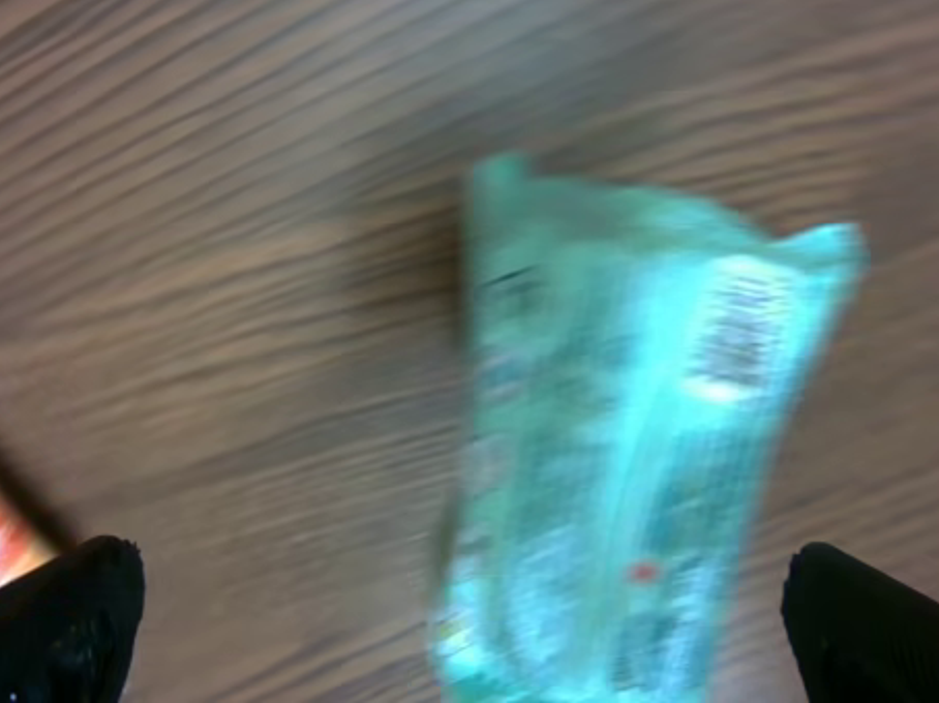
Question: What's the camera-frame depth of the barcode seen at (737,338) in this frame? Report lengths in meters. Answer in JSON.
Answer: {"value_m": 0.137}

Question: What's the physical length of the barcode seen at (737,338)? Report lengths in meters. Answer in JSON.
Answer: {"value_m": 0.030}

